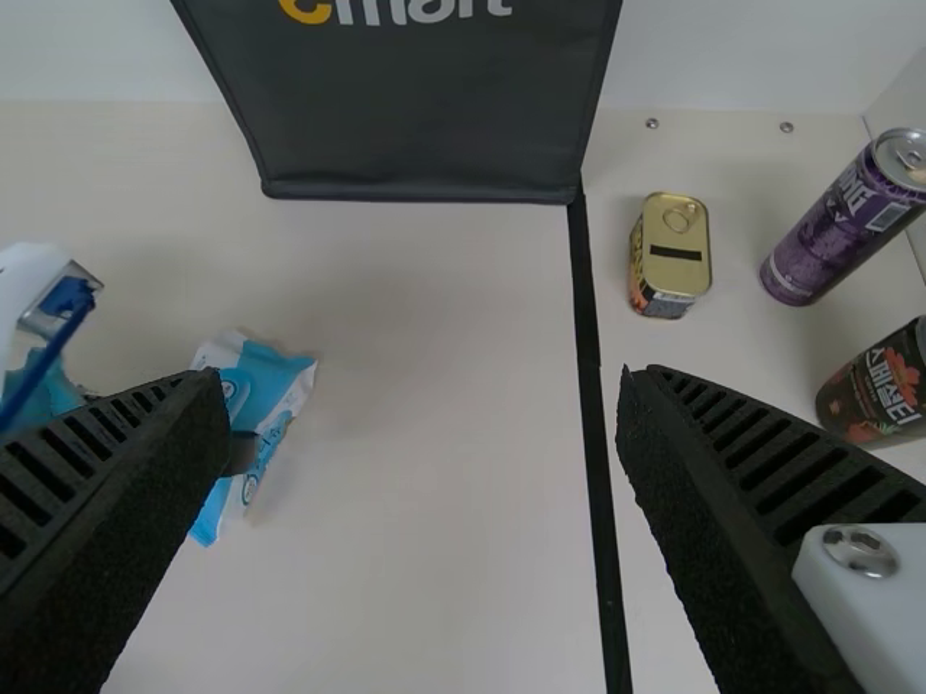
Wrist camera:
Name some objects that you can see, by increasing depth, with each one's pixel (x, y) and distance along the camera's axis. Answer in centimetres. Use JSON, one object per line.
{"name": "purple soda can", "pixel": [881, 191], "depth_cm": 37.4}
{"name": "brown beverage can", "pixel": [880, 393], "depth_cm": 38.2}
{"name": "blue and white packet", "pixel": [265, 389], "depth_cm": 40.9}
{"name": "black emart bag", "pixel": [447, 100], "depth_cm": 43.9}
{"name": "small gold rectangular can", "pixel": [670, 250], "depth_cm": 46.5}

